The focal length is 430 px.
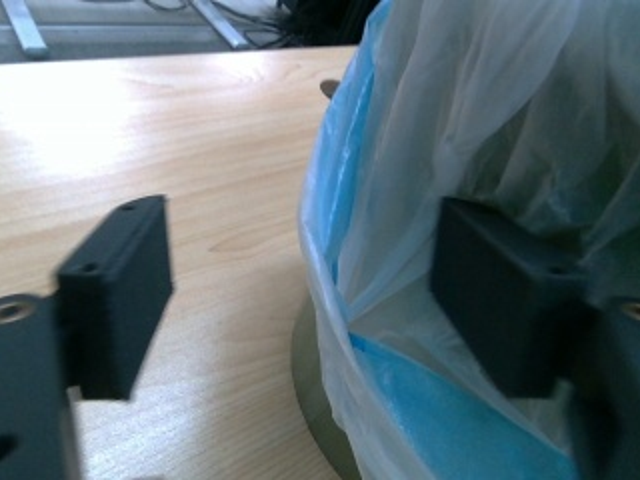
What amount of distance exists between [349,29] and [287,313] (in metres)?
1.50

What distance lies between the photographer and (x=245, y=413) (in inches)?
7.96

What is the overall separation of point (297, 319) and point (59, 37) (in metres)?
1.57

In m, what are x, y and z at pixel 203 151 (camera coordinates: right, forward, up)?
(-0.086, 0.311, 0.065)

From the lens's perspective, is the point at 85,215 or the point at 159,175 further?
the point at 159,175

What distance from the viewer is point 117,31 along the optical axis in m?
1.50

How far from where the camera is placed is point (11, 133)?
25.6 centimetres

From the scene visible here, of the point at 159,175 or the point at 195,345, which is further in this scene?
the point at 159,175

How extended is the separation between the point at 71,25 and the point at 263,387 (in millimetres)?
1688

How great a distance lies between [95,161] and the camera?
0.27 metres

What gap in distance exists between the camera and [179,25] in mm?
1675

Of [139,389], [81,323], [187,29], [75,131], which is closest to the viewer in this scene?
[81,323]

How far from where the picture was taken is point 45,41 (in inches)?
51.56

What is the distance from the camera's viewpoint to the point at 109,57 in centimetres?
138.0

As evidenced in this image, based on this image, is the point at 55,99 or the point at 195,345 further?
the point at 55,99

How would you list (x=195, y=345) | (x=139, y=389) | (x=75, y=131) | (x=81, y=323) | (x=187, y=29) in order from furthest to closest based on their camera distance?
1. (x=187, y=29)
2. (x=75, y=131)
3. (x=195, y=345)
4. (x=139, y=389)
5. (x=81, y=323)

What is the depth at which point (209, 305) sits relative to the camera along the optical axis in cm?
23.2

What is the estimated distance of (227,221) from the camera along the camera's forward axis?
10.85 inches

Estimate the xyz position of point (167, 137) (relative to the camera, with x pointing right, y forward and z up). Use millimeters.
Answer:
(-112, 307, 75)

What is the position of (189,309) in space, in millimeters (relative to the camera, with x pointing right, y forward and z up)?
(-70, 226, -37)

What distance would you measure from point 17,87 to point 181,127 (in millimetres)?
117

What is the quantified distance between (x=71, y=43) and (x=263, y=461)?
1.60 m

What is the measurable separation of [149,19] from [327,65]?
149.0cm
